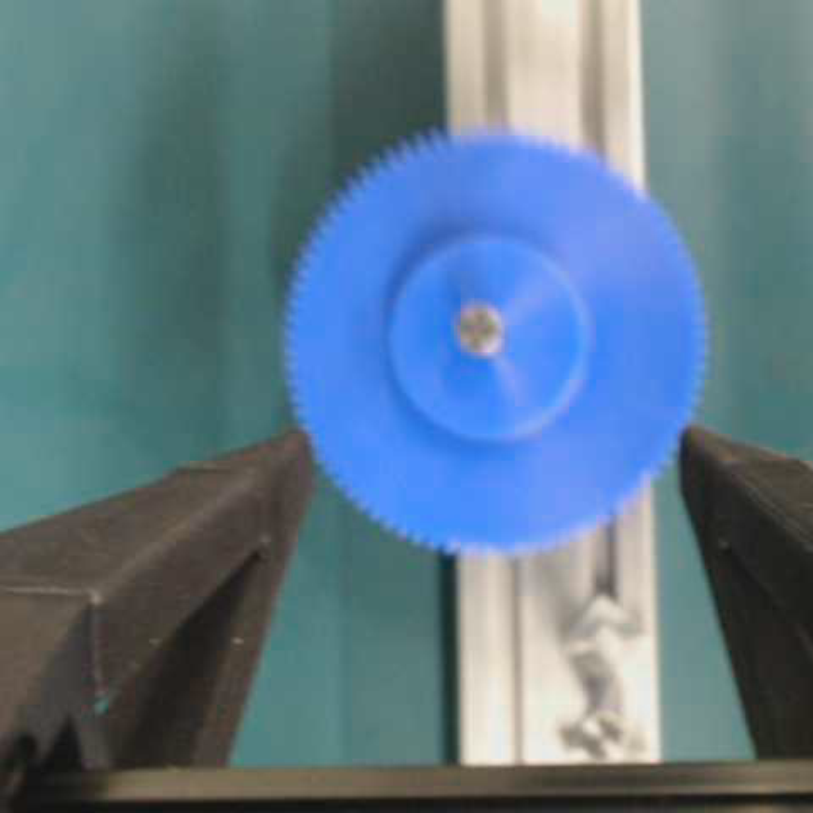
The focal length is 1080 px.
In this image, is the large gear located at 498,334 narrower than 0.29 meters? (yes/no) Yes
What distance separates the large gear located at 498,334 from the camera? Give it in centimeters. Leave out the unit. 29.1
